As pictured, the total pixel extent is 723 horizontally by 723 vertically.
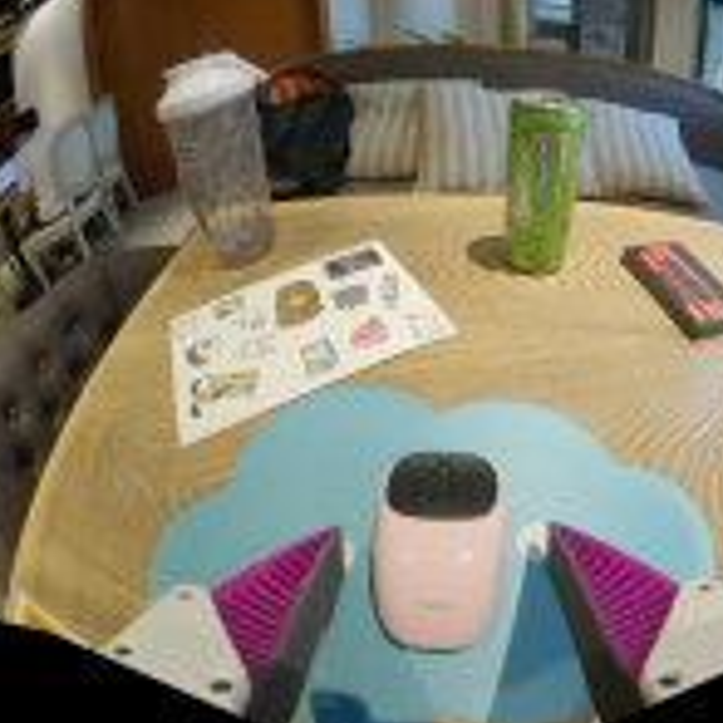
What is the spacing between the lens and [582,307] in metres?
0.31

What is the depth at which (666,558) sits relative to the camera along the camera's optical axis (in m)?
0.17

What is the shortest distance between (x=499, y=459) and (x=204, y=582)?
188 mm

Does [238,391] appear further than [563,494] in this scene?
Yes

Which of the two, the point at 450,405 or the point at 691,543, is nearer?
the point at 691,543

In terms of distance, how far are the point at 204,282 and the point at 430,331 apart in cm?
25.2

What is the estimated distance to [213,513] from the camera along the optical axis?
0.794 ft

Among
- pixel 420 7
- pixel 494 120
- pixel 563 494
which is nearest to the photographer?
pixel 563 494

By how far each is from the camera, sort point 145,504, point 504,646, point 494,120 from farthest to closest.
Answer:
point 494,120 → point 145,504 → point 504,646

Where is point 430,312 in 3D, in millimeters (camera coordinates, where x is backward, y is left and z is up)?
(-333, -53, 39)

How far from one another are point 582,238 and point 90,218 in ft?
10.13

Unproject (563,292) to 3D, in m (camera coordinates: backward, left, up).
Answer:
(-0.327, -0.166, 0.059)

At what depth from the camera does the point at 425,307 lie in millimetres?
339

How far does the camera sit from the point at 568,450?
229 mm

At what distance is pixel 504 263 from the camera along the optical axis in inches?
14.37

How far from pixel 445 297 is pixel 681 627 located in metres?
0.30

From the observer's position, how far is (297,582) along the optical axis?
11.5 centimetres

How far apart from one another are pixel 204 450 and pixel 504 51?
1409 mm

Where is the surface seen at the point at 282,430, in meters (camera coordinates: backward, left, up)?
(-0.278, 0.052, -0.044)

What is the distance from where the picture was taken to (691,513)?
7.04 inches

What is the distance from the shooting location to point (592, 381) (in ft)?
0.86

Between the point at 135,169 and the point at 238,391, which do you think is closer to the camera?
the point at 238,391
